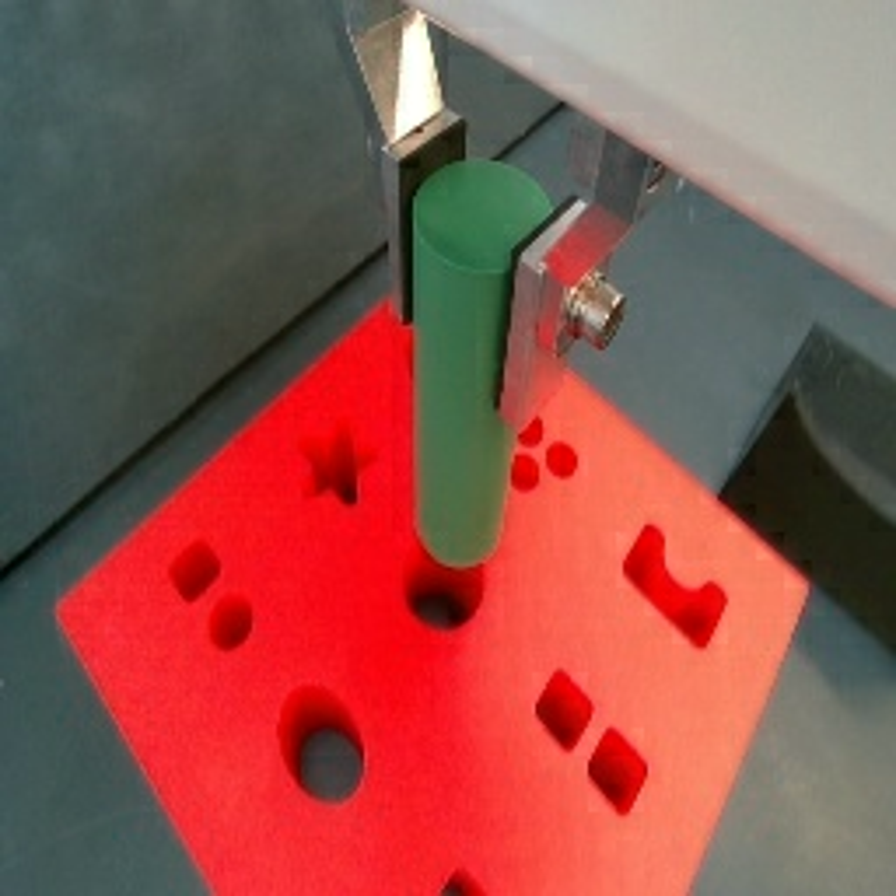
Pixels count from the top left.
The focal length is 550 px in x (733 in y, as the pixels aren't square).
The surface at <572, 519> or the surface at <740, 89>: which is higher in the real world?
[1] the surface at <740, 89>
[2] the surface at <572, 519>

1

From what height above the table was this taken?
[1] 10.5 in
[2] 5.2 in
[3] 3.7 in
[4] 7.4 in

1

